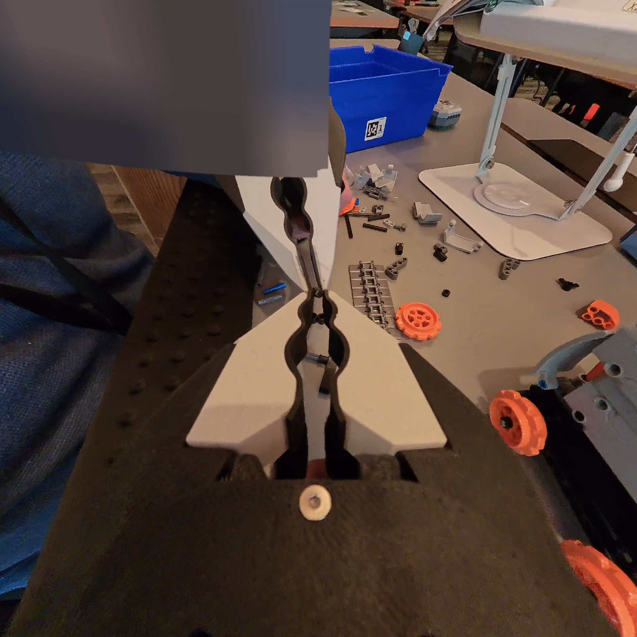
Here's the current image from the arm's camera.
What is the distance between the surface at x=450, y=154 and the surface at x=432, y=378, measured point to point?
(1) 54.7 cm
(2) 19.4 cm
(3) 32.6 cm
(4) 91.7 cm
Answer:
1
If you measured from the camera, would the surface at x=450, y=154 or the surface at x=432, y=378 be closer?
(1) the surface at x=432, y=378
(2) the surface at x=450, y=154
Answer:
1
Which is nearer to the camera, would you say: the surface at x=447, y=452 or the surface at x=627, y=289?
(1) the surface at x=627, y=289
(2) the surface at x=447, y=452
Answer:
2
